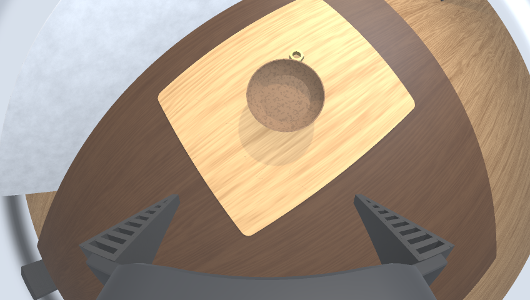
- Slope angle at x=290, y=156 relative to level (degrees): 0°
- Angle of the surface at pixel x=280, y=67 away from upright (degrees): 39°
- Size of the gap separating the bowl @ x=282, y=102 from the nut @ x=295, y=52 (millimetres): 14mm
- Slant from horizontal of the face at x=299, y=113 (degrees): 1°
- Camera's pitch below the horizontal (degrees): 84°
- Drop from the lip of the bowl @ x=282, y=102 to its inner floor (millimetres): 20mm
